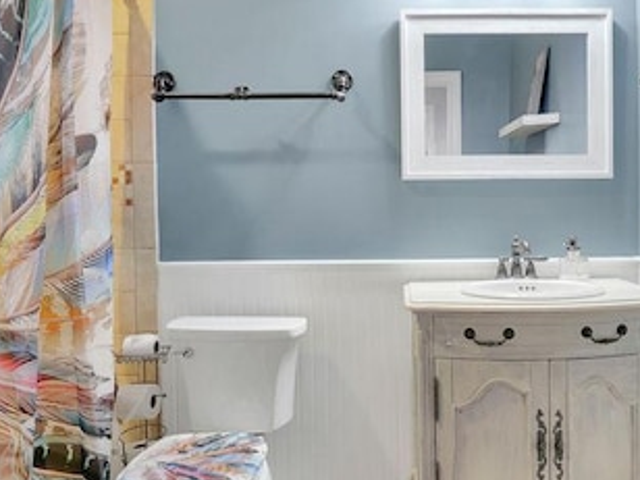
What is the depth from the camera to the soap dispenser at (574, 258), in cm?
188.5
